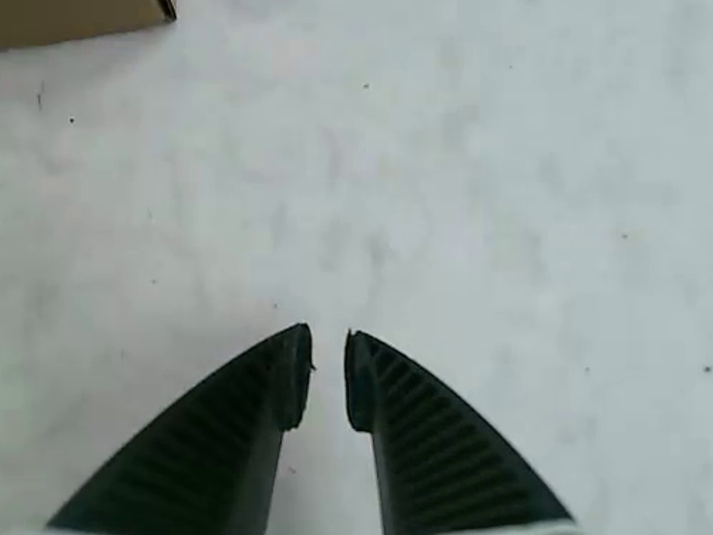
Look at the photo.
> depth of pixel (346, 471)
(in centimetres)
15.7 centimetres
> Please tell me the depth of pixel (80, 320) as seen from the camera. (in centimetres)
17.0 centimetres
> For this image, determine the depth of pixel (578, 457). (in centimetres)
15.5 centimetres
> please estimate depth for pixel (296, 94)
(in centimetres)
18.9 centimetres
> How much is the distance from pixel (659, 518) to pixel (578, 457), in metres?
0.022 metres
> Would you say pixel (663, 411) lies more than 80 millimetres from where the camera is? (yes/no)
yes
